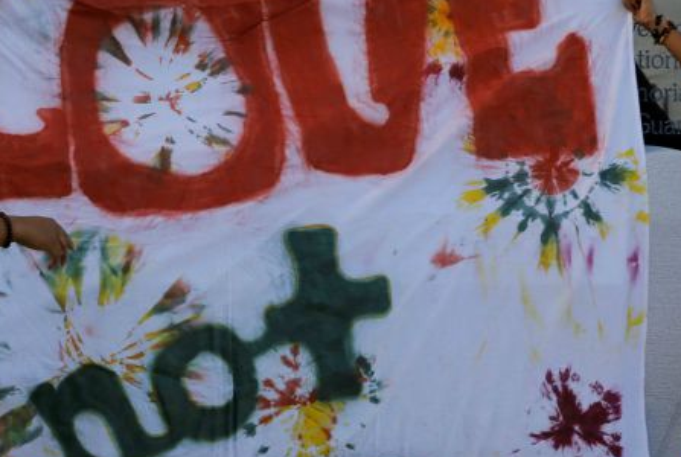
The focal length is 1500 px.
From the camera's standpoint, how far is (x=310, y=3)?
421 cm

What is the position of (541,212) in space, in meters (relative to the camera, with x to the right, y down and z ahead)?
(0.56, -0.05, 4.21)

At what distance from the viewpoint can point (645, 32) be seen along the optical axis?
4.59 metres

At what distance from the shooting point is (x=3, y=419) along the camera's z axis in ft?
13.0

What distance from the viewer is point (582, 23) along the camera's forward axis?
4.30 metres

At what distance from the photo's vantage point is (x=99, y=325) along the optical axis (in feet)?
13.2

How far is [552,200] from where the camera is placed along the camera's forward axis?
4.23 meters

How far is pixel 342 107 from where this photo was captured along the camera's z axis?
13.7 ft

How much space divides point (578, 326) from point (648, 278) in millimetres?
275

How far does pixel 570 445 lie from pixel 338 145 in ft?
3.39

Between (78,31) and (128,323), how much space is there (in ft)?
2.72

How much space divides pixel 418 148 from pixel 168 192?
2.32 ft

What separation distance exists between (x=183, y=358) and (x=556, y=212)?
1.12 m

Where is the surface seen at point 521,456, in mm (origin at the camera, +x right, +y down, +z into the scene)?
(489, 615, 4092)

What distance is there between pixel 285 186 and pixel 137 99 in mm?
478

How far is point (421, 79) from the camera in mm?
4230

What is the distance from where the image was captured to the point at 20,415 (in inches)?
156

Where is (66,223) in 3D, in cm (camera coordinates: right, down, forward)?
(-74, -1, 404)
